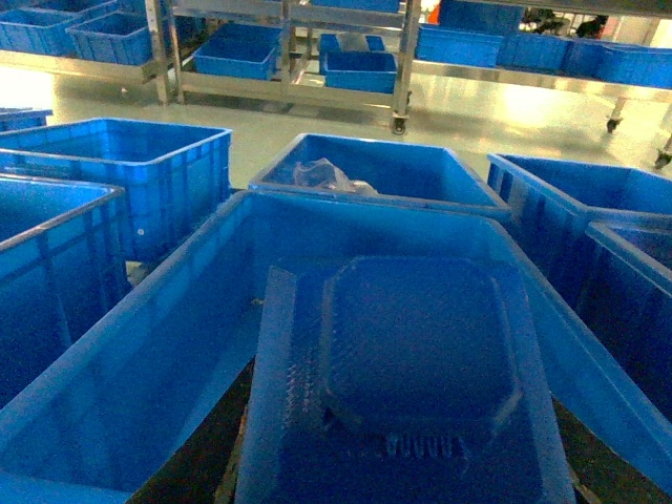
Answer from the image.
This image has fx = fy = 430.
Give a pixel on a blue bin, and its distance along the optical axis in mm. (x=147, y=357), 290 millimetres
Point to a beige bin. Not in the image
